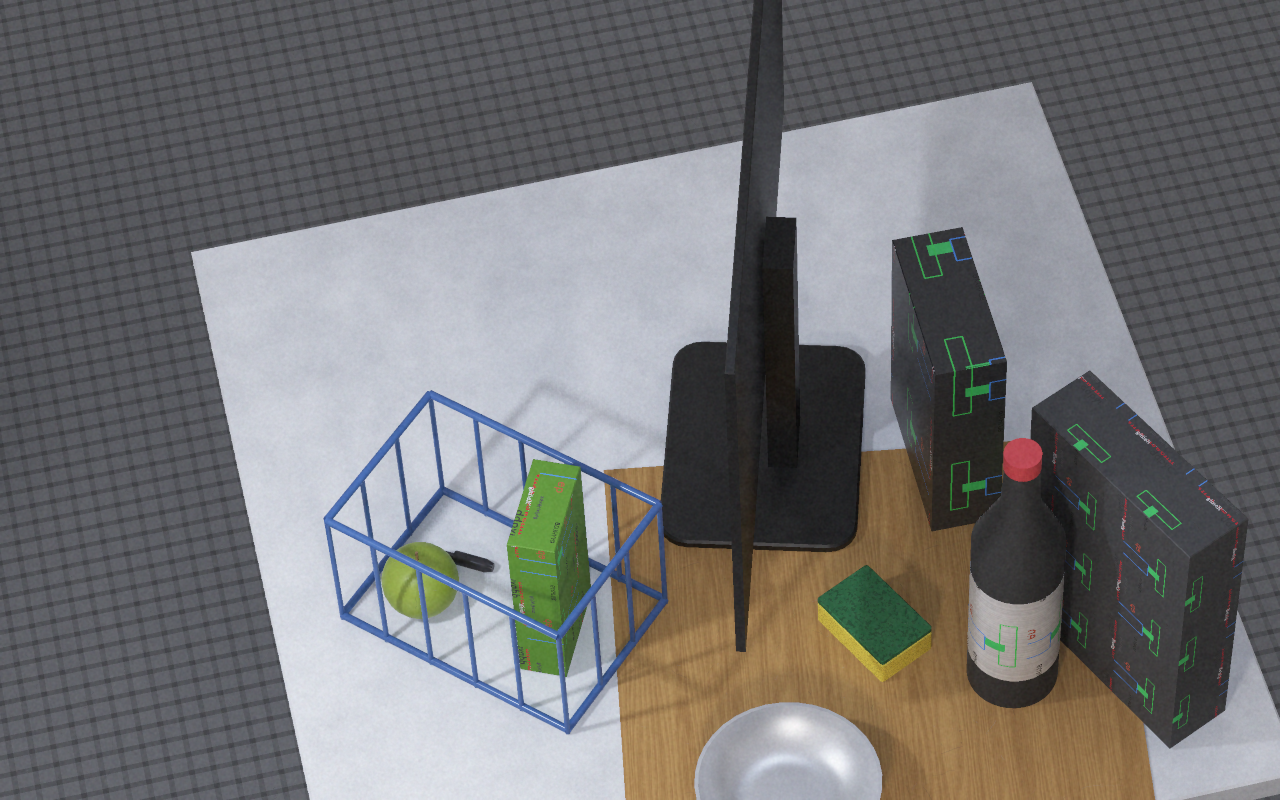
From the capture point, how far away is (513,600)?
349.7cm

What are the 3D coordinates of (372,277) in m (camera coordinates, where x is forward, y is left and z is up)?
(3.847, 0.241, 0.110)

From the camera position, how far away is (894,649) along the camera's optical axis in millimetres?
3536

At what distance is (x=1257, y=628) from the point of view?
4.383m

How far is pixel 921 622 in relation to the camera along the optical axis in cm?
355.1

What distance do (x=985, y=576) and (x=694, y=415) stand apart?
1.348ft

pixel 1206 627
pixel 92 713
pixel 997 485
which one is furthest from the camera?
pixel 92 713

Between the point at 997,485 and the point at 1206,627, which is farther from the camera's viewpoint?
the point at 997,485

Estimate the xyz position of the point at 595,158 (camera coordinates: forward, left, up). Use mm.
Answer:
(4810, 50, 272)

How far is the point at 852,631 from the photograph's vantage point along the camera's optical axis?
3.548 metres

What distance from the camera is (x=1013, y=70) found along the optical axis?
486.5 cm

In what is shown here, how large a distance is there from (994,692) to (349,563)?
0.566 metres

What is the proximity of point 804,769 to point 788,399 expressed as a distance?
0.322 m

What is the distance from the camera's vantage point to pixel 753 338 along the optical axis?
339.4 centimetres

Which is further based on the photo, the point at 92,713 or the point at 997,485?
the point at 92,713

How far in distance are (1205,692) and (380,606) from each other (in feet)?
2.249

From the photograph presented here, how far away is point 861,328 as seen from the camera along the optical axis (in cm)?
378.8
